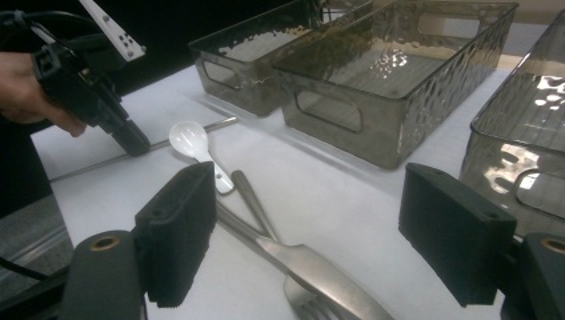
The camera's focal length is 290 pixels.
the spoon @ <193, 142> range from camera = 347 mm
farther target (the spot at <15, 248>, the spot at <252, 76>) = the spot at <15, 248>
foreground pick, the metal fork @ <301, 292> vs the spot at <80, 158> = the metal fork @ <301, 292>
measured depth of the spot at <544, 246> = 61 mm
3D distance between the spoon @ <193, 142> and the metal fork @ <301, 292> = 222 mm
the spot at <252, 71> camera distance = 340 mm
